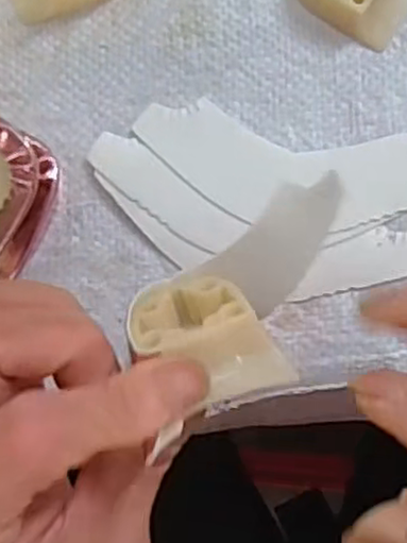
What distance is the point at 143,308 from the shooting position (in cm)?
18.6

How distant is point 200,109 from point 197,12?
0.038 meters

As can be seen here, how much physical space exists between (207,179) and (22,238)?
0.227 ft

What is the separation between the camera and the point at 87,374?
16.8 cm

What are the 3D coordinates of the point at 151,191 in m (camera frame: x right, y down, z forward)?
(-0.019, -0.029, 0.264)

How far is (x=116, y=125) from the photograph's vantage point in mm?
273

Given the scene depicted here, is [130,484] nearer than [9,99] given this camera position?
Yes

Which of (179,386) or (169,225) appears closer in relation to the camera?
(179,386)

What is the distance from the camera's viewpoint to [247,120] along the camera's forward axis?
26.9 cm

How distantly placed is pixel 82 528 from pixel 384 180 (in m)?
0.158

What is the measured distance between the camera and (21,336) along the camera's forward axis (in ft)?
0.526

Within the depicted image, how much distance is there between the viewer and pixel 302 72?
27.0 cm

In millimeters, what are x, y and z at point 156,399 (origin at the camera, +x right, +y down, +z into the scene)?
(-10, 28, 159)

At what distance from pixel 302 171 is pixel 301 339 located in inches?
2.40

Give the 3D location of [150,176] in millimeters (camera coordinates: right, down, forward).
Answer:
(-20, -35, 266)

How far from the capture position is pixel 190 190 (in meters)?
0.263

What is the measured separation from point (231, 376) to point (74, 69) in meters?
0.159

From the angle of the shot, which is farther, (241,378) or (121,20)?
(121,20)

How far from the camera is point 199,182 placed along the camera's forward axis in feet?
0.866

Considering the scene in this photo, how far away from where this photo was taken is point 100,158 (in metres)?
0.269
